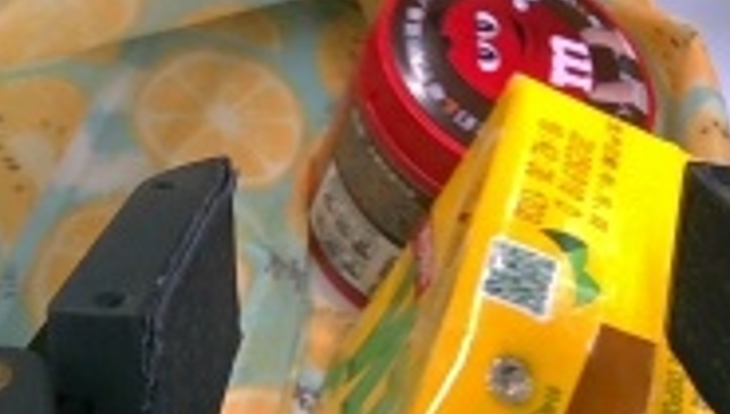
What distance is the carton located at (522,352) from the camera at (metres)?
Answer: 0.108
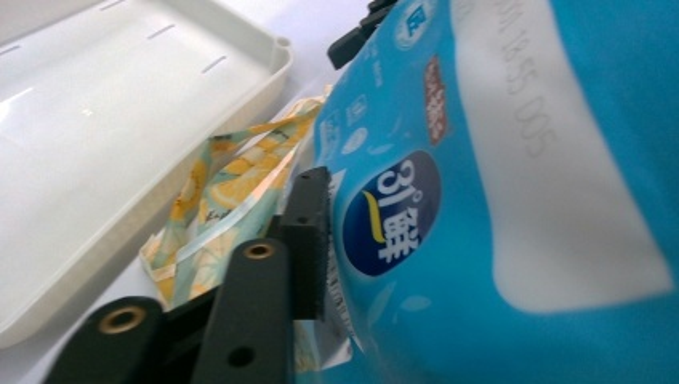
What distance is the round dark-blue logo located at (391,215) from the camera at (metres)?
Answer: 0.082
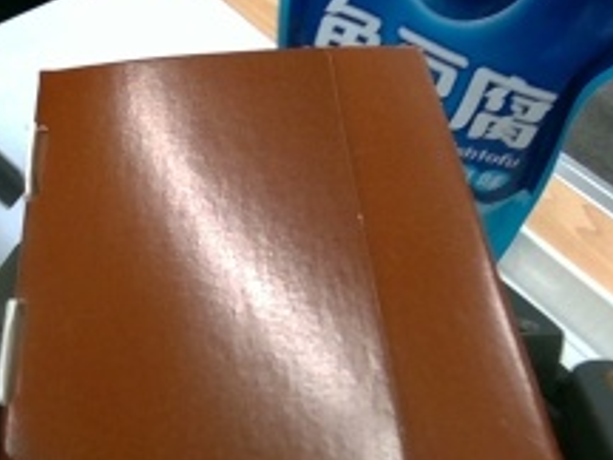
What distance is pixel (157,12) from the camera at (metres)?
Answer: 0.567
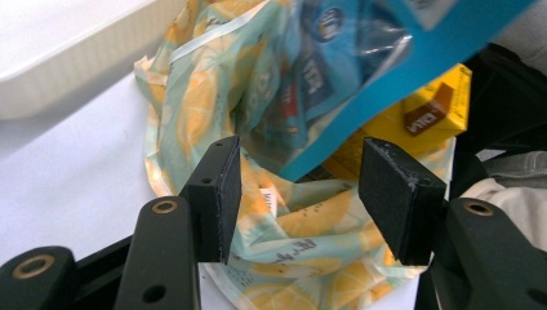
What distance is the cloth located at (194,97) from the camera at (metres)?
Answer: 0.149
